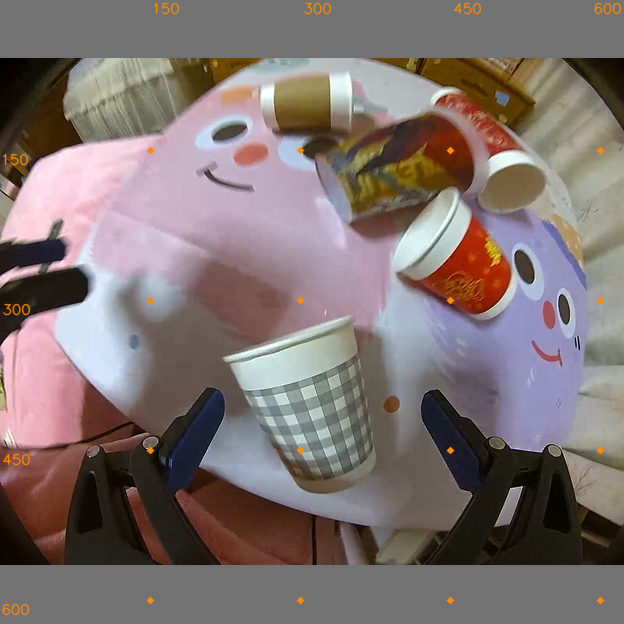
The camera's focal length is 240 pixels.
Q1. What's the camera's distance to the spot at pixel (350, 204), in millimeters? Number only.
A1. 169

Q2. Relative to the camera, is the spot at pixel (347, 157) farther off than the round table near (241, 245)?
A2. No.

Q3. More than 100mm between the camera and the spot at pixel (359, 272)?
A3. Yes.

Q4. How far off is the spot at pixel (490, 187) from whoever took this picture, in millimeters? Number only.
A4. 190

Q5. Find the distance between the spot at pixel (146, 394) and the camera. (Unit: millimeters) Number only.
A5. 178

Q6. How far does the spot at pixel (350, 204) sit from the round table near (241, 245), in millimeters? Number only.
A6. 100

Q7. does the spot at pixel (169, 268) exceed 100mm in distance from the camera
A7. Yes.

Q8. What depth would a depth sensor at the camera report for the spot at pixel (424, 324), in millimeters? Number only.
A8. 205

